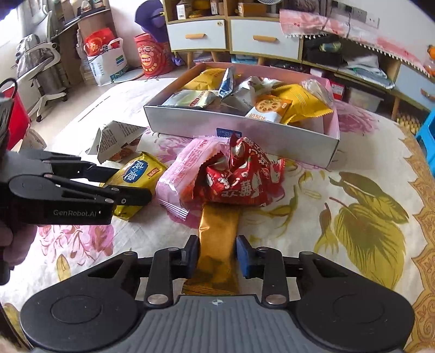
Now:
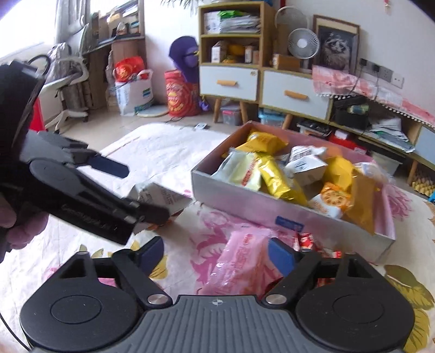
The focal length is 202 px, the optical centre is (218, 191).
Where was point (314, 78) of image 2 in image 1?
[281, 21]
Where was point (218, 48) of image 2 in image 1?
[182, 5]
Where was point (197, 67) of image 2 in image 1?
[164, 27]
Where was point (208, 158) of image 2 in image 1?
[160, 94]
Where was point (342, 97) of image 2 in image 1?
[313, 36]
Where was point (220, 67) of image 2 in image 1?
[187, 22]
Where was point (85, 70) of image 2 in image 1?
[56, 53]
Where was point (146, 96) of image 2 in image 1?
[120, 63]
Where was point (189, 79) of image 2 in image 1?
[159, 39]
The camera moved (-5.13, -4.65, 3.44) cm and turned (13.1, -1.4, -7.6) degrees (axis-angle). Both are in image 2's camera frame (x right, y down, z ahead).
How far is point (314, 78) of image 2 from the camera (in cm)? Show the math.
In image 1: (281, 21)
Lens distortion: too large to triangulate
Depth ≈ 80.2 cm
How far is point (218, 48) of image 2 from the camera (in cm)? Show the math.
In image 1: (182, 5)
Lens distortion: too large to triangulate
Depth ≈ 95.8 cm
